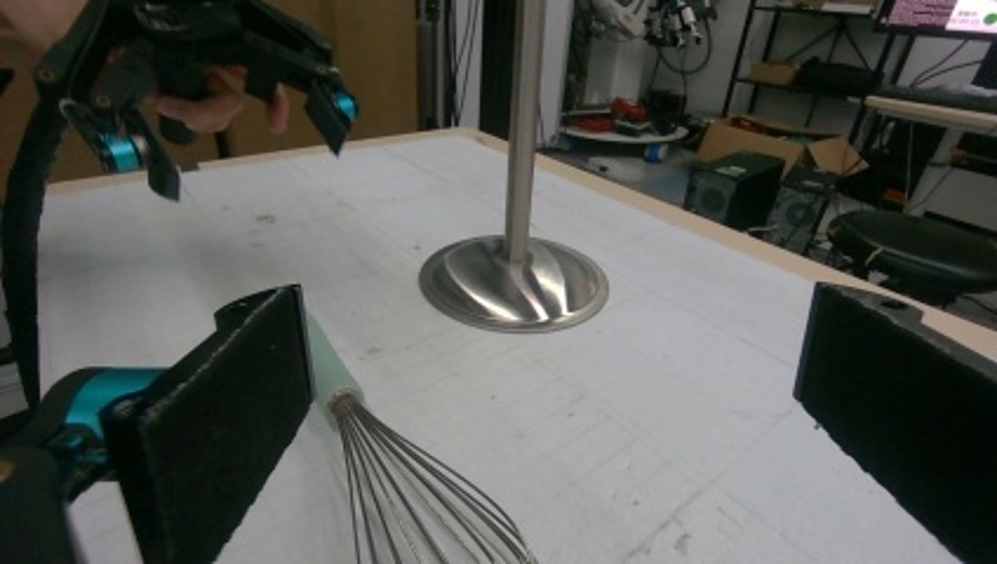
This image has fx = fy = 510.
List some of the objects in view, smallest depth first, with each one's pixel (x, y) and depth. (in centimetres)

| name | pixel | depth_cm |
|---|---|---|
| whisk | [407, 504] | 22.4 |
| metal paper towel holder | [513, 280] | 37.8 |
| black stool | [922, 259] | 94.5 |
| black computer tower | [737, 191] | 161.1 |
| cardboard box | [828, 151] | 223.6 |
| cardboard box | [763, 71] | 285.0 |

